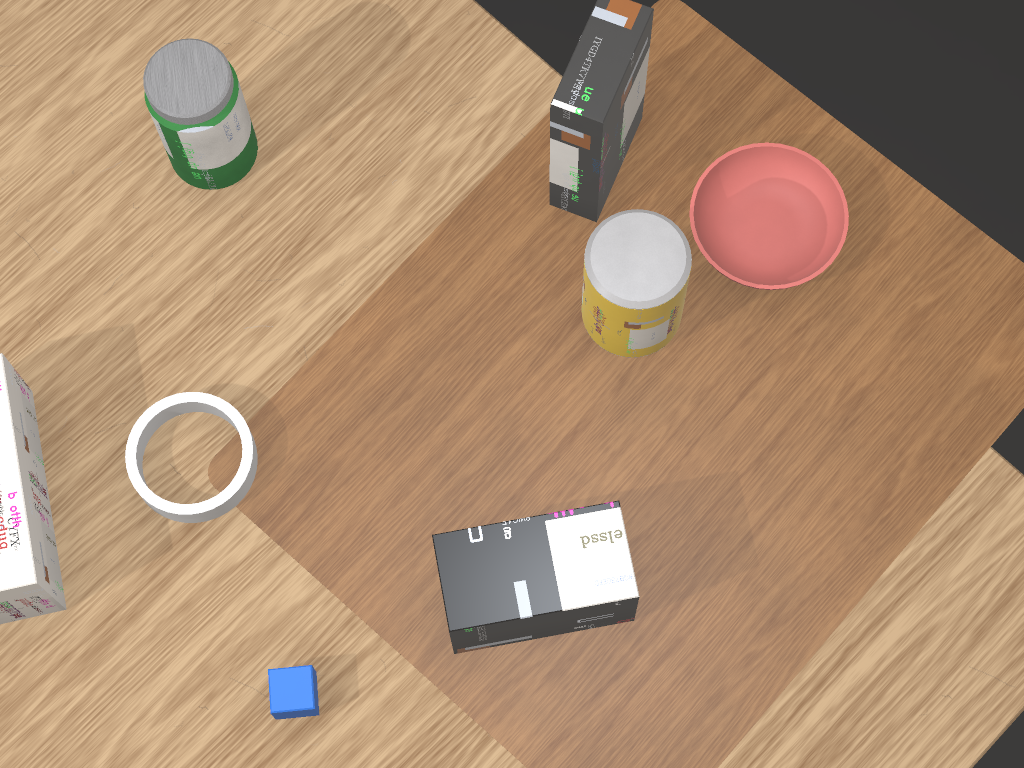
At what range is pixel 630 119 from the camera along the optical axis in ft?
4.752

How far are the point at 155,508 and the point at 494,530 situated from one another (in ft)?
0.830

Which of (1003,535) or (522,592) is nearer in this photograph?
(522,592)

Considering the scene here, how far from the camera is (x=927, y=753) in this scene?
1.358 metres

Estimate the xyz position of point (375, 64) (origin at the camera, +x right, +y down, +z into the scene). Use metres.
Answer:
(-0.106, -0.248, 1.529)

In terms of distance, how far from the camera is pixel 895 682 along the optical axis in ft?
4.506

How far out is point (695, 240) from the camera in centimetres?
144.6

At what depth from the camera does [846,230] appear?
1.446 metres

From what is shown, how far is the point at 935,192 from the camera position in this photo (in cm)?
220.3

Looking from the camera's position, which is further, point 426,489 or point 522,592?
point 426,489

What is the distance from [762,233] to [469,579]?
36.1cm

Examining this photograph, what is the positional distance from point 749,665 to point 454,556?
0.227m

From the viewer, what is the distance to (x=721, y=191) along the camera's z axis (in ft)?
4.854

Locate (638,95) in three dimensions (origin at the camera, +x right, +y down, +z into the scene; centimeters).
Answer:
(9.2, -21.1, 144.1)

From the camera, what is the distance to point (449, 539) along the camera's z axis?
52.23 inches

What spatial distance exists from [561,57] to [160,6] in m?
0.792
